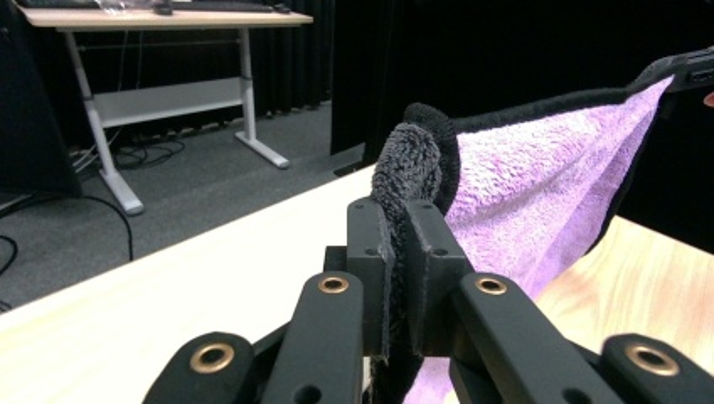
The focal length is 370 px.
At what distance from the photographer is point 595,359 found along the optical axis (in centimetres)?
6.1

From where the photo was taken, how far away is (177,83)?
6.627 feet

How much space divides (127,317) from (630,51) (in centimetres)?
111.3

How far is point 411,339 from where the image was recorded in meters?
0.087

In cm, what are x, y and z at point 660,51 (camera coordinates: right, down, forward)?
(68.9, -33.8, 81.6)

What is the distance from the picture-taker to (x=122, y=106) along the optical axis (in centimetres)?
169.8

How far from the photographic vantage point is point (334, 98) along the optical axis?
1707 millimetres

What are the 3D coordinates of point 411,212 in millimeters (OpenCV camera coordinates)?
(15, 3, 96)

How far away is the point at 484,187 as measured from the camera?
0.138 metres

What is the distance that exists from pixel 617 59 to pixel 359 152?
5.087 ft

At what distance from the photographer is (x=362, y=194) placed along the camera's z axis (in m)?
0.539

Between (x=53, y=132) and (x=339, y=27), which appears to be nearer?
(x=53, y=132)

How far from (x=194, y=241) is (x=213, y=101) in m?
1.787

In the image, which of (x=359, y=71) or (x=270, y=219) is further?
(x=359, y=71)

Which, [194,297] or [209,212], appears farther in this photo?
[209,212]

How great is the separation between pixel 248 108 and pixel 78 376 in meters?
1.978

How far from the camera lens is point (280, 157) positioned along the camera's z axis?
2.099 m

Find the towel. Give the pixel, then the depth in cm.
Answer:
(541, 192), 17.6 cm
